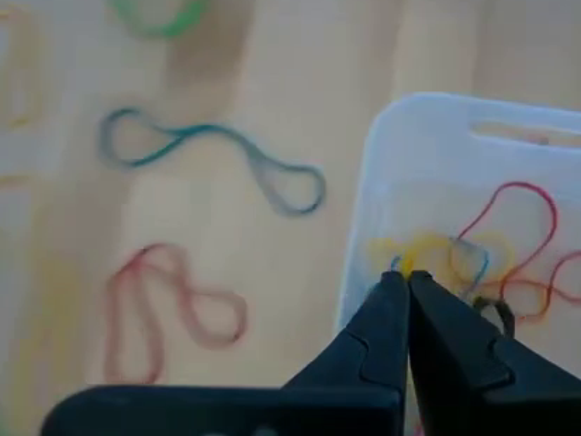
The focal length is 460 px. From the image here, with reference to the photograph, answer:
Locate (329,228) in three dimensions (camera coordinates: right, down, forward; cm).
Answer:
(2.3, 0.6, 25.5)

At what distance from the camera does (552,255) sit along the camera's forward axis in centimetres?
22.9

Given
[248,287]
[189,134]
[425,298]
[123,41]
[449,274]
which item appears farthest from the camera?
[123,41]

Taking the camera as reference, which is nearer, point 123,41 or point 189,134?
point 189,134

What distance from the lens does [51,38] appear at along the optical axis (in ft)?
1.022

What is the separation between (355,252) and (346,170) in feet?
0.155

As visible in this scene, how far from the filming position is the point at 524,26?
0.257 meters

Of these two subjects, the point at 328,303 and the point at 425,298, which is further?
the point at 328,303

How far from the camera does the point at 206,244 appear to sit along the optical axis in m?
0.267

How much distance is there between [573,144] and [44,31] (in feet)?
1.100

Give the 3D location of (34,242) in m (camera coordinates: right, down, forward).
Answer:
(-0.148, 0.014, 0.286)

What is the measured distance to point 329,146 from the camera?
0.264 m

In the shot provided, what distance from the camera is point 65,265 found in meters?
0.280

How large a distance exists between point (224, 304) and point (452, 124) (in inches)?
6.48

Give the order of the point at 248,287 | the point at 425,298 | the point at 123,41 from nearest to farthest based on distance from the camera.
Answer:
the point at 425,298
the point at 248,287
the point at 123,41

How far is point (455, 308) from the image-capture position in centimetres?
8.1

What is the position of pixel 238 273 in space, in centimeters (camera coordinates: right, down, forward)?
(-2.8, 3.1, 26.0)

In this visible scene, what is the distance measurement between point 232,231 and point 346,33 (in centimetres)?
13.9

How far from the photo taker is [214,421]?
3.7 cm

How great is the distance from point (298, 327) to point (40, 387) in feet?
0.481

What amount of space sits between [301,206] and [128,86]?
0.134m

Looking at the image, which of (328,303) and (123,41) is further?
(123,41)

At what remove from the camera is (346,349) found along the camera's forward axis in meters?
0.067
